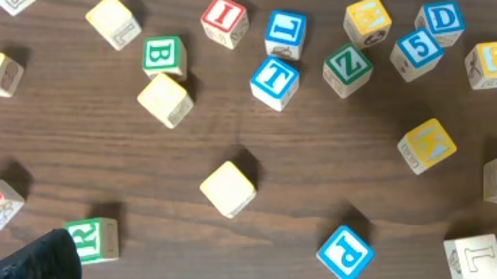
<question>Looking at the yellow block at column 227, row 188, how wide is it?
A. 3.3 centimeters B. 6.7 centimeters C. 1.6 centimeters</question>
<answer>A</answer>
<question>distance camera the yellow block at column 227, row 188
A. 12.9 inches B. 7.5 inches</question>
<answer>A</answer>
